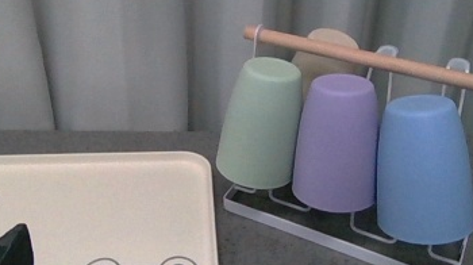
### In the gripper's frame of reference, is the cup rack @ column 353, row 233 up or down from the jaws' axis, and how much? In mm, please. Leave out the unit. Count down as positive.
282

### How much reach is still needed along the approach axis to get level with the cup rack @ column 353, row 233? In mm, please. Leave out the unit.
313

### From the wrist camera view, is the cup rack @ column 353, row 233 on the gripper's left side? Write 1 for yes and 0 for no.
0

